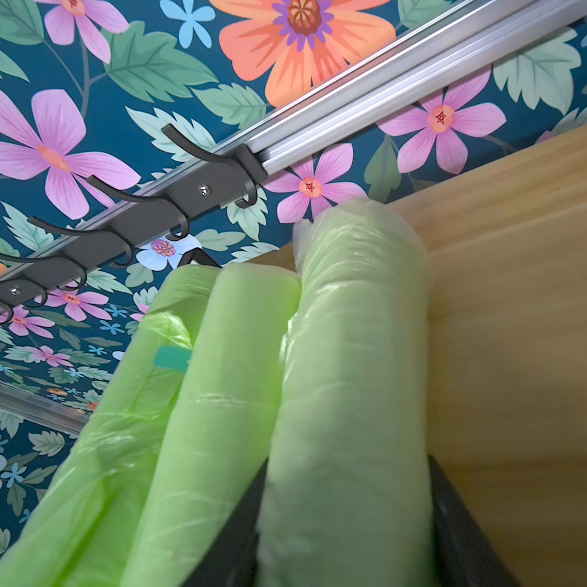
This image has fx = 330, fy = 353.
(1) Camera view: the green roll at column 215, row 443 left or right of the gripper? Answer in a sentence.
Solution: Measured against the claw, the green roll at column 215, row 443 lies left.
